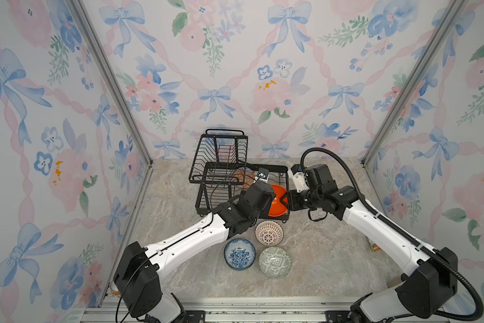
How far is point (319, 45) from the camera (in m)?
0.838
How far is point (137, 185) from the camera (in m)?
1.167
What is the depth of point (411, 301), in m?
0.454
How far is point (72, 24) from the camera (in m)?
0.730
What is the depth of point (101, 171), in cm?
85.9
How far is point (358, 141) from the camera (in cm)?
117.5
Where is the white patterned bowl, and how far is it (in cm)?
(267, 233), 94.8 cm
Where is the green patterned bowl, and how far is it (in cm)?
(275, 262), 87.3 cm
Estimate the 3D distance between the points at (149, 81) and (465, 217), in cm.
121.3
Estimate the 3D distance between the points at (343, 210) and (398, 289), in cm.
19.4
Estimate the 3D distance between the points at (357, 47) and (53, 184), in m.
1.091
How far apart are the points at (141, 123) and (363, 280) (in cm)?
115.7
